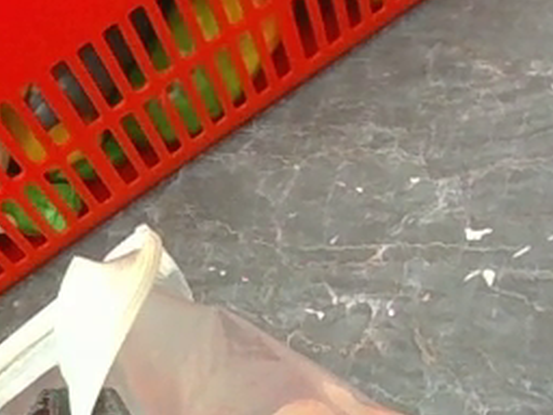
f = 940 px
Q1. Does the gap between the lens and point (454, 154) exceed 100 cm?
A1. No

